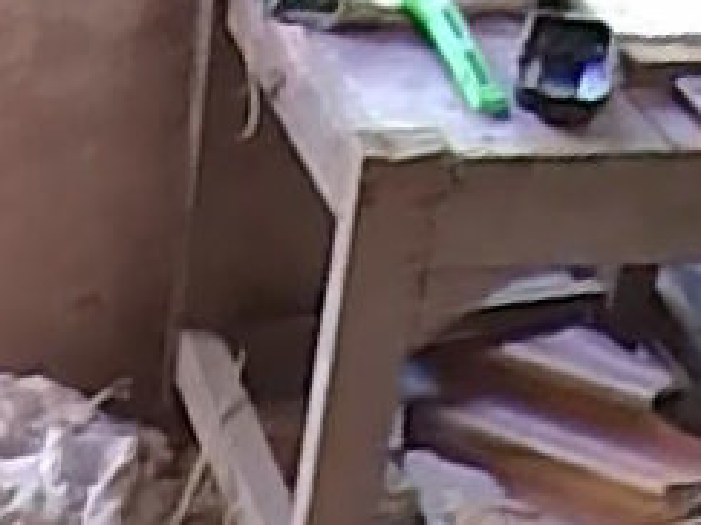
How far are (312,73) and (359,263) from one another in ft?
0.49

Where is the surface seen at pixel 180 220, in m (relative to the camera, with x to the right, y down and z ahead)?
(-0.133, -0.033, 1.424)

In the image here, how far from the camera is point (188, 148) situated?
4.505ft

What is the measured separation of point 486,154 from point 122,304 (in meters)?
0.56

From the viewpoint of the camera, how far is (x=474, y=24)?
3.700 feet

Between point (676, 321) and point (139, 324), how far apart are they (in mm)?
449

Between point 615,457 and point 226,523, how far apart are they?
0.35 metres

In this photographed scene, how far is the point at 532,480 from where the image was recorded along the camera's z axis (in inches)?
58.25

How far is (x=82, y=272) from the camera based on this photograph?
1.50 meters

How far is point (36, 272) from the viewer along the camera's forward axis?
152.4 cm

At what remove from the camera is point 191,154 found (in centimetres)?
135.4

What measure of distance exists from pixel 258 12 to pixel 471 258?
0.23m

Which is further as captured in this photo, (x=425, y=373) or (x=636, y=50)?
(x=425, y=373)

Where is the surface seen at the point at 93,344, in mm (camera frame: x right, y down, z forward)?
(-218, 70, 1538)

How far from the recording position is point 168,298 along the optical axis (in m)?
1.47

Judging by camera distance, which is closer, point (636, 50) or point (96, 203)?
point (636, 50)

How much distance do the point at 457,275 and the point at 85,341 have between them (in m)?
0.54

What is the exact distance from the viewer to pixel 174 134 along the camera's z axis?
54.87 inches

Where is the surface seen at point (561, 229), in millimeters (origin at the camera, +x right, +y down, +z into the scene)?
(118, -19, 1051)

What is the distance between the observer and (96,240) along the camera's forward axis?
58.28 inches
